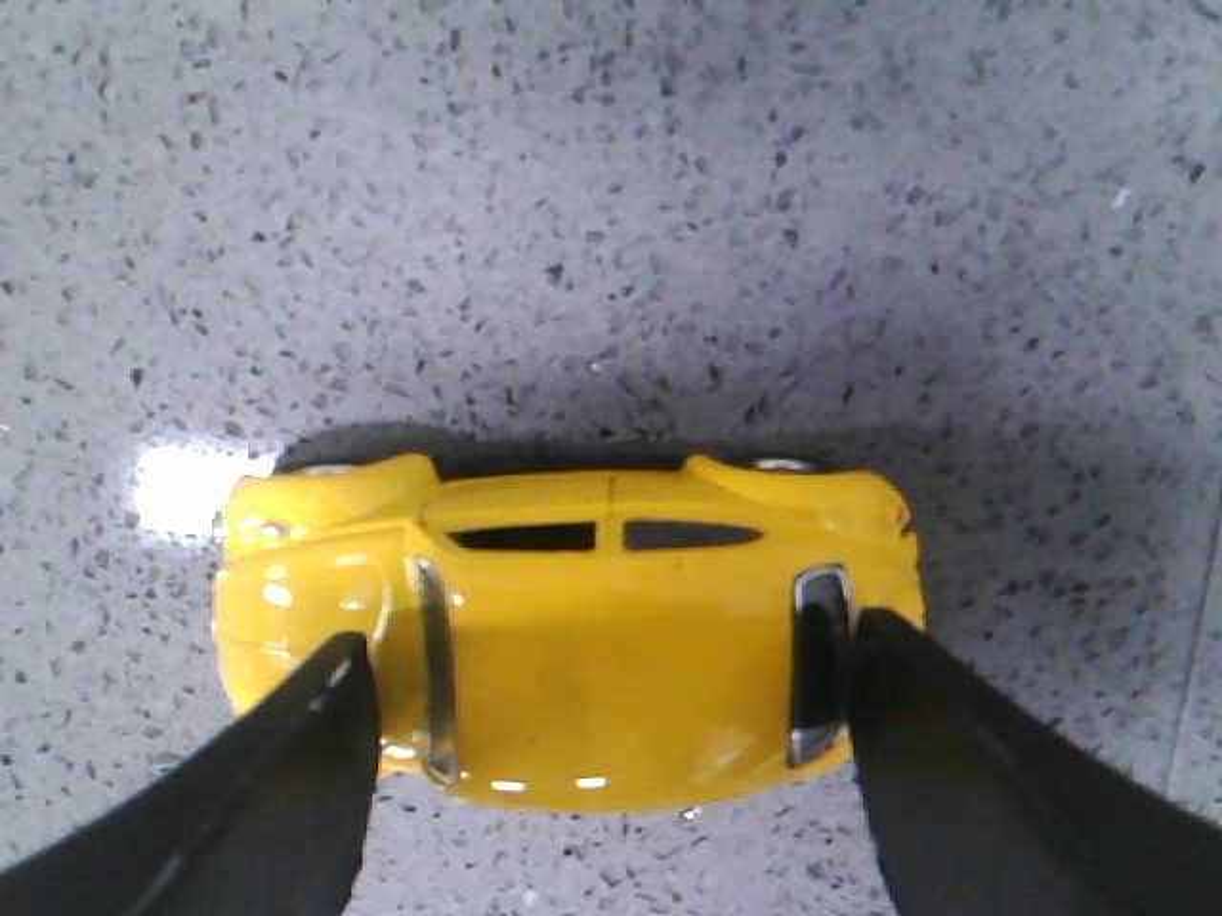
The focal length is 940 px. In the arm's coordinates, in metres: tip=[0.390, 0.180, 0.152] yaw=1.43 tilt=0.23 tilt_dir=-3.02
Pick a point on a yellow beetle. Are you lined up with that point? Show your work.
Yellow beetle: at (600, 640)
Going straight down, the gripper lands at: (629, 692)
Error right in the picture ≈ -0.004 m
Error up in the picture ≈ 0.007 m
Picture right, in the arm's axes = (cos(yaw), sin(yaw)) = (cos(1.43), sin(1.43)) = (0.140, 0.990)
Picture up, in the arm's axes = (-sin(yaw), cos(yaw)) = (-0.990, 0.140)
Move = error right · picture right + error up · picture up = -0.004 · (0.140, 0.990) + 0.007 · (-0.990, 0.140) = (-0.007, -0.003) m
Goal = tip + move = (0.390, 0.180) + (-0.007, -0.003) = (0.383, 0.177) m
Length of the move = √((-0.007)² + (-0.003)²) = 0.008 m
Lined up (within 0.02 m)? 0.008 < 0.02, so yes
